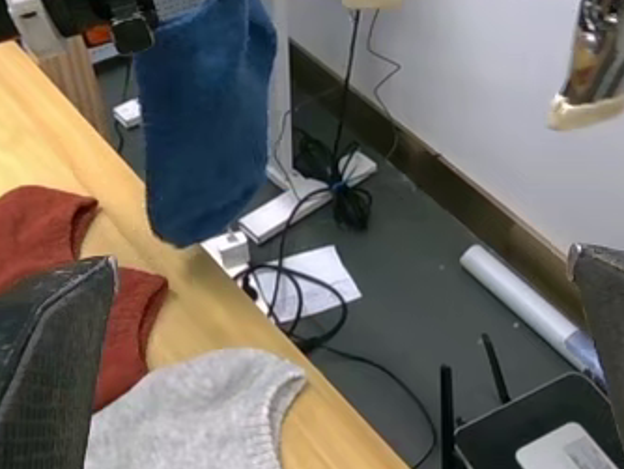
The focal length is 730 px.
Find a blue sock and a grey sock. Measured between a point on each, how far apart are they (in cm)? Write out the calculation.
Blue sock: pixel (204, 68), depth ~ 34.1 cm
Grey sock: pixel (184, 451), depth ~ 32.7 cm
Offset in the image plane ~ 17.5 cm
Depth offset = 34.1 - 32.7 = 1.4 cm
Straight-line distance = sqrt(offset in the image plane**2 + depth offset**2) = sqrt(17.5**2 + 1.4**2) = 17.6 cm
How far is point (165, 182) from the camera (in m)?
0.383
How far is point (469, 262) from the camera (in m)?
1.211
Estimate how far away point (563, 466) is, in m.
0.954
